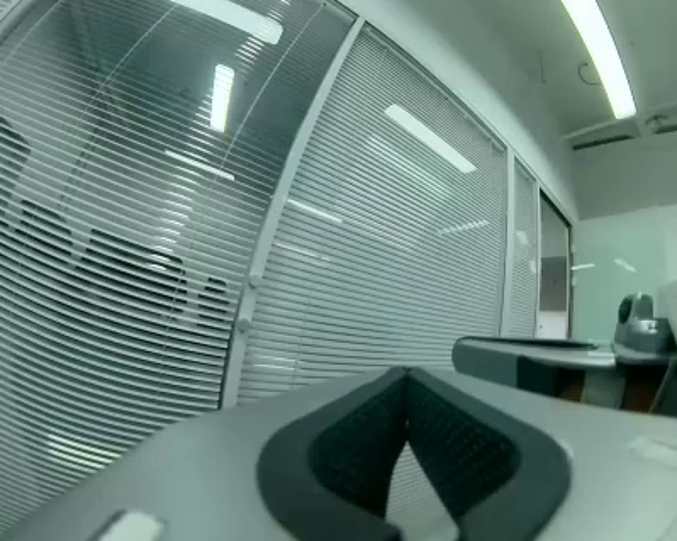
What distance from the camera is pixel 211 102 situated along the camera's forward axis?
0.621m

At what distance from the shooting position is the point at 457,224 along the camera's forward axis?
101.2 centimetres

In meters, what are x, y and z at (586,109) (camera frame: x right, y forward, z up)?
(2.802, 1.738, 1.927)

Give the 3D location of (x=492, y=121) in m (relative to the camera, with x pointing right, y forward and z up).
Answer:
(0.916, 1.231, 0.941)

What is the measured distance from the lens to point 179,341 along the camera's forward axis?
0.575 m

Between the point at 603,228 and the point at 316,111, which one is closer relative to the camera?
the point at 316,111

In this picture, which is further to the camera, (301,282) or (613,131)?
(613,131)

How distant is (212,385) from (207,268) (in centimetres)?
27.4

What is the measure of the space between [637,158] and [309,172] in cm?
412.4

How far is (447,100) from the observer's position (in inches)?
42.39

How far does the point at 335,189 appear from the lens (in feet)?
2.552

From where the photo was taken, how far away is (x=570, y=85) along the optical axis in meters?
1.597

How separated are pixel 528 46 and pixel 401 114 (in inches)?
87.89

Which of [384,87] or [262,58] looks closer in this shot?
[262,58]

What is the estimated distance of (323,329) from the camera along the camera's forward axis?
28.68 inches

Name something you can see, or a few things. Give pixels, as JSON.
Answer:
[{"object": "blinds", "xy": [89, 241]}]

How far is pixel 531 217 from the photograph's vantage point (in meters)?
1.370

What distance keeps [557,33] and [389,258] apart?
2829 mm
